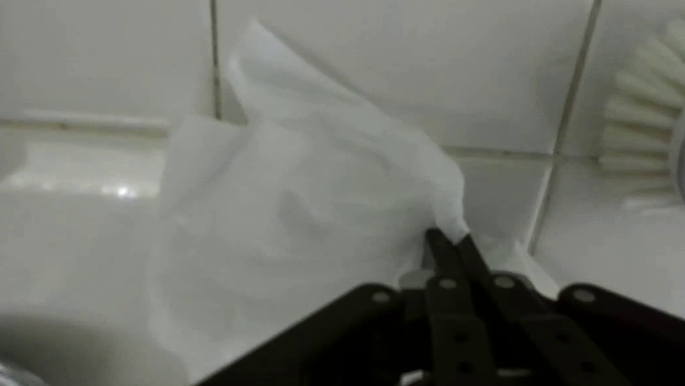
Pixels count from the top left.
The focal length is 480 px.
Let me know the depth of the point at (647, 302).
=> It's roughly 0.190 m from the lens.
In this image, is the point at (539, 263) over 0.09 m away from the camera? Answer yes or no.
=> Yes
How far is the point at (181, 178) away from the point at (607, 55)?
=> About 0.140 m, straight-line.
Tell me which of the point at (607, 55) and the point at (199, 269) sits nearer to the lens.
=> It looks like the point at (607, 55) is nearer.
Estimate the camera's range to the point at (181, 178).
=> That's 0.159 m.
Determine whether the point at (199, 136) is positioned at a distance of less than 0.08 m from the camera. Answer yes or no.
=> No
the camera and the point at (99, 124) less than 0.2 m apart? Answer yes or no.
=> Yes
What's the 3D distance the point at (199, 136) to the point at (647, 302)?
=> Just about 0.184 m.
